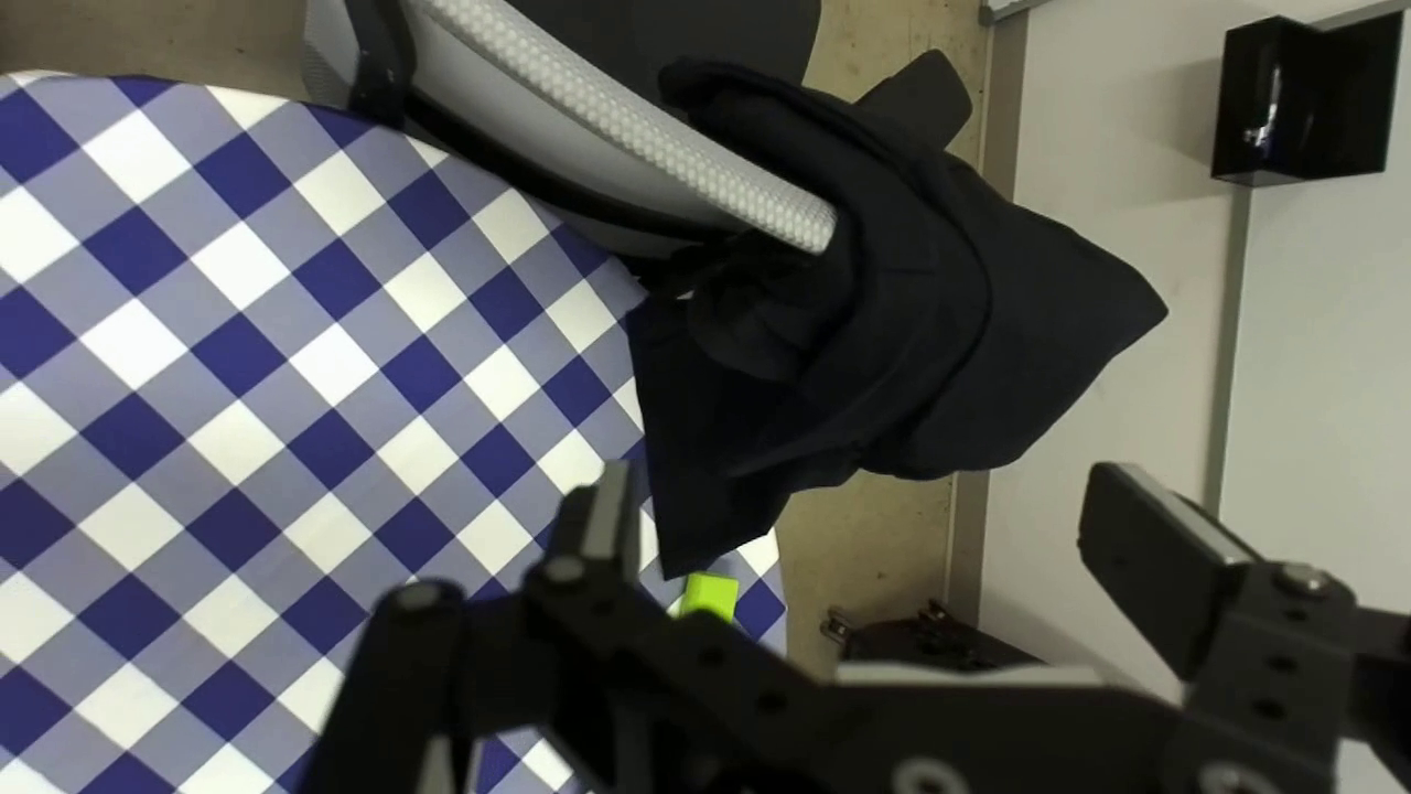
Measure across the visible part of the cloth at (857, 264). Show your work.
Real span ~ 22.0 cm
Edge pixels: (798, 87), (928, 477)
Span in the image = sqrt((928 - 798)**2 + (477 - 87)**2) = 411 px
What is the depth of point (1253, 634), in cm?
9.5
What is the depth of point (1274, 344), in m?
1.144
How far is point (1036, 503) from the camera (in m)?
1.548
